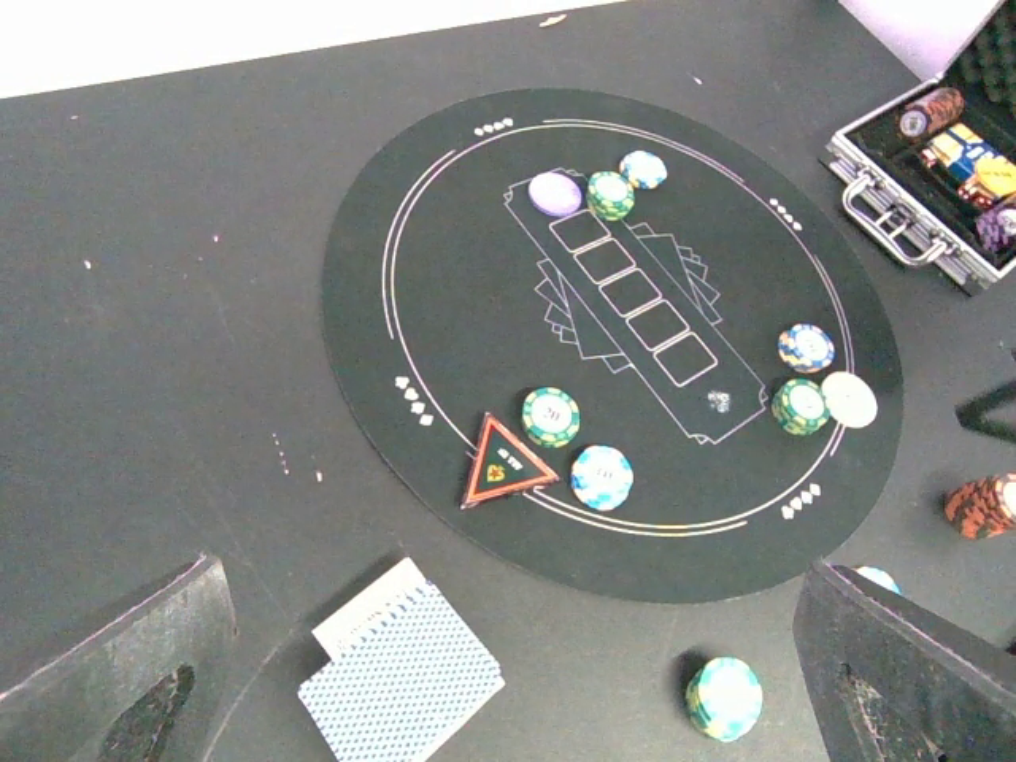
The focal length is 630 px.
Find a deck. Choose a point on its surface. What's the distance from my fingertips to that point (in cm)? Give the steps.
Where the fingertips would meet: pixel (513, 600), depth ≈ 9.6 cm
Deck: pixel (402, 664), depth ≈ 32.4 cm
Ahead = object depth - fingertip depth = 32.4 - 9.6 = 22.8 cm
Right of the fingertips ≈ -5.6 cm
Down from the fingertips ≈ 11.3 cm
Total distance = √(ahead² + right² + down²) = √(22.8² + (-5.6)² + 11.3²) = 26.1 cm
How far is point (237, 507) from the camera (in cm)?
37.9
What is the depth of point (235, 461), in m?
0.391
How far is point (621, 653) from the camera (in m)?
0.382
